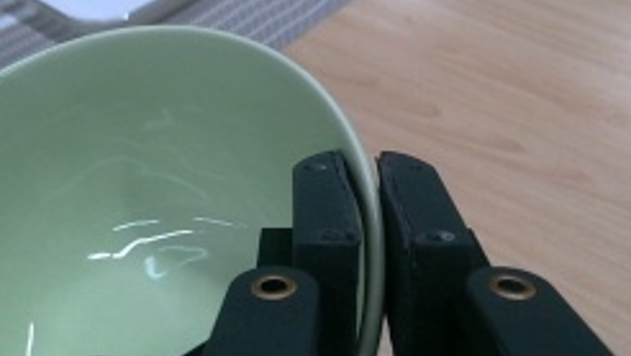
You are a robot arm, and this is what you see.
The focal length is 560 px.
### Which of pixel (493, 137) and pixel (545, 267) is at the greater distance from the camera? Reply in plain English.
Pixel (493, 137), I'd say.

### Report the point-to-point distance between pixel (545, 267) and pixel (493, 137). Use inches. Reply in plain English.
Somewhere around 3.3 inches.

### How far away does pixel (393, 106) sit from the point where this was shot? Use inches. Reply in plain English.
Maybe 12.6 inches.

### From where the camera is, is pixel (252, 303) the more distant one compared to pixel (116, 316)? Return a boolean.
False

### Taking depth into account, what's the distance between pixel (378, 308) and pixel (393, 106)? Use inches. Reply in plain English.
About 9.8 inches.

